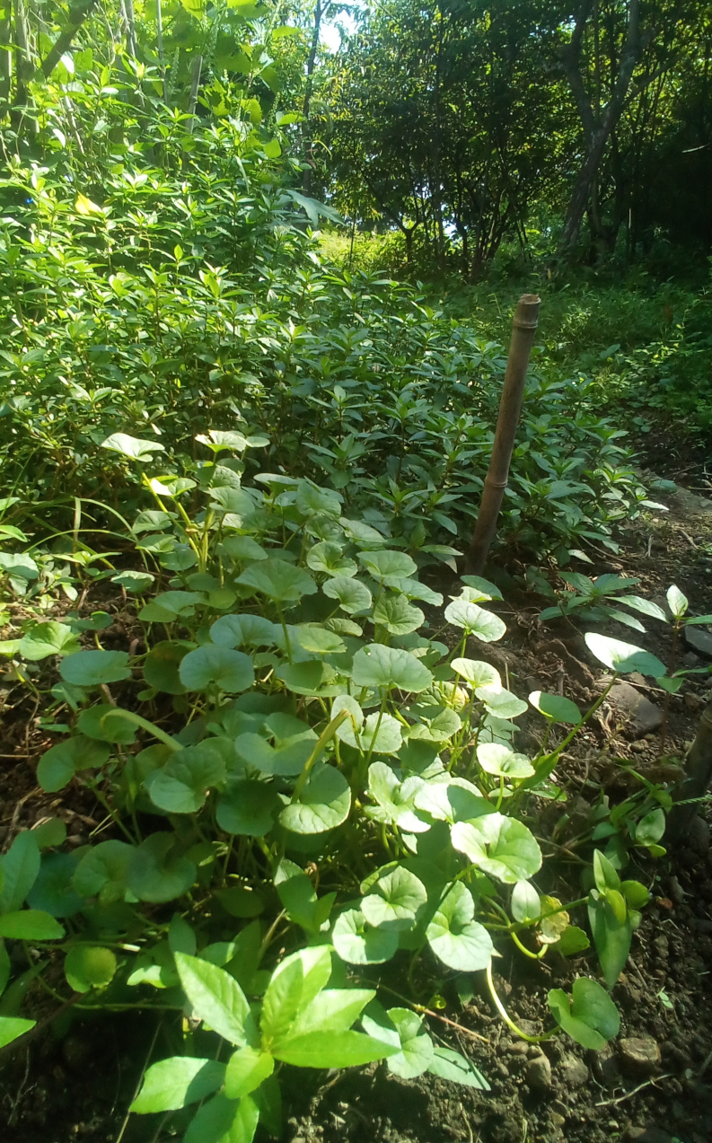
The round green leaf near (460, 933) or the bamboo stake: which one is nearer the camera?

the round green leaf

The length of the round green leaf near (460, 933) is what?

5.8 cm

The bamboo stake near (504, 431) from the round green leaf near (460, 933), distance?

61.1 cm

